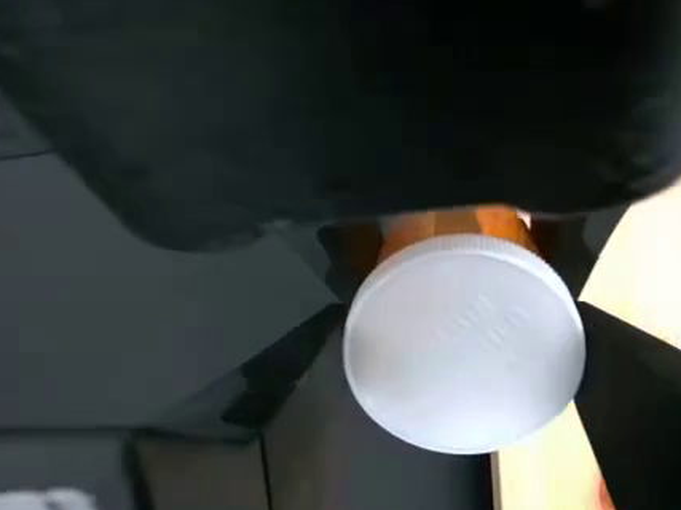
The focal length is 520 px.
Prompt: How wide is the white round bottle cap located at (463, 351) where the fingers would close on it? (in mm)
Response: 43 mm, roughly.

Prompt: I want to know how far the white round bottle cap located at (463, 351) is from the camera. (in mm)
Response: Its depth is about 94 mm.

